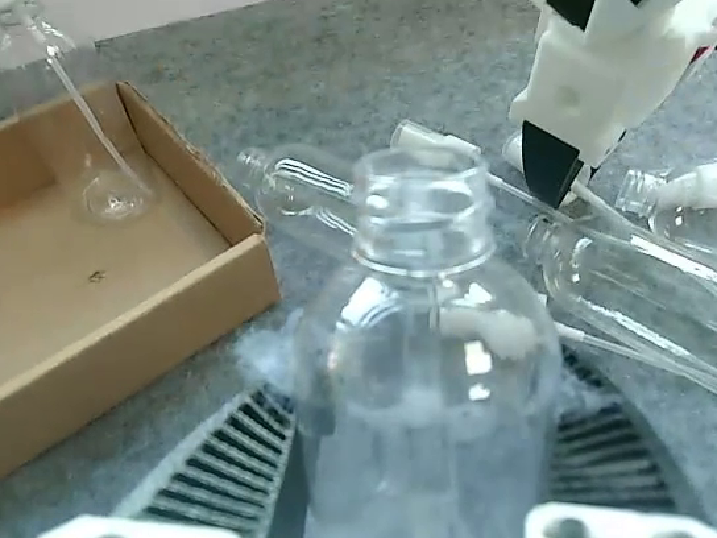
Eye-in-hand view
farther item, the point at 534,227 vs the point at 194,69:
point at 194,69
the point at 576,336 depth (from camera) (cm):
23.7
the point at 40,298 depth estimate (cm):
27.1
the point at 631,234 range from camera (cm):
26.6
the point at 90,398 camera distance (cm):
22.4
the point at 194,69 to the point at 90,398 dist (cm):
23.4
